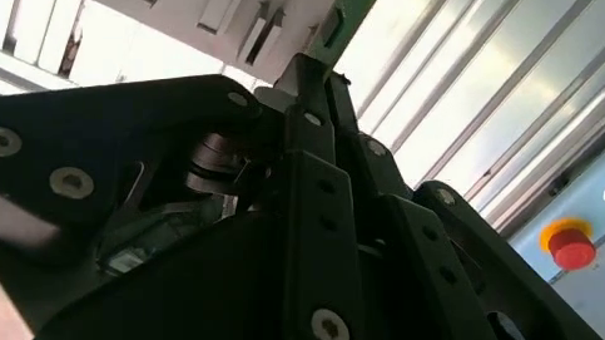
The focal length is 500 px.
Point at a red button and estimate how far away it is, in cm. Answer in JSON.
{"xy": [574, 251], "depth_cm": 34.9}
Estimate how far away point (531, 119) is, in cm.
35.5
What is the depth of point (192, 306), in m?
0.07
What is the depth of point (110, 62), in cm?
34.6
